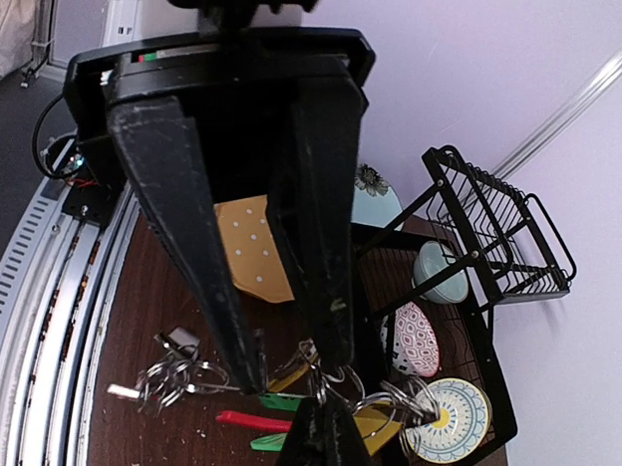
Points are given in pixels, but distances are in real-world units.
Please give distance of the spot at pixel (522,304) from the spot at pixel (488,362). 16.4 cm
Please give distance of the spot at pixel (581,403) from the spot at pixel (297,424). 64.6 cm
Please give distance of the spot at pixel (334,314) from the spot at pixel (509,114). 72.7 cm
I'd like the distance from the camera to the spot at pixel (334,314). 8.6 cm
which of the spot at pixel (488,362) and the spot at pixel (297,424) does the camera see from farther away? the spot at pixel (488,362)
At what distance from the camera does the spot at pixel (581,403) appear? 41.4 cm
